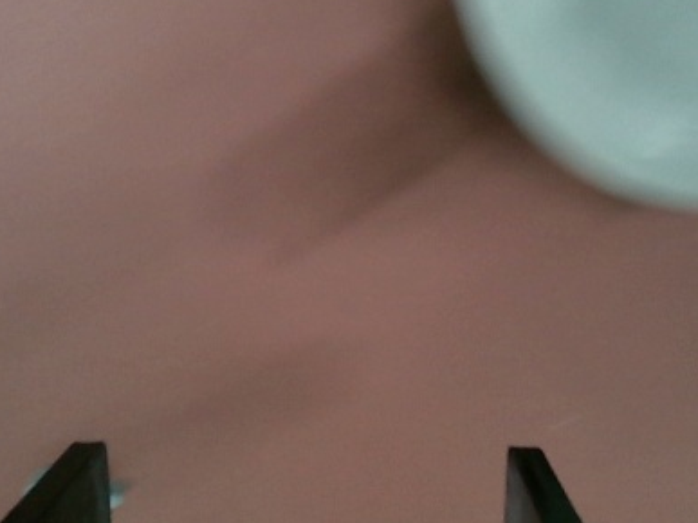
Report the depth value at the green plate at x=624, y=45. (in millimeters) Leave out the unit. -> 214
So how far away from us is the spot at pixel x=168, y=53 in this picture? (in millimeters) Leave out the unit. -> 214
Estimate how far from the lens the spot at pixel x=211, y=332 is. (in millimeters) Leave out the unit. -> 273
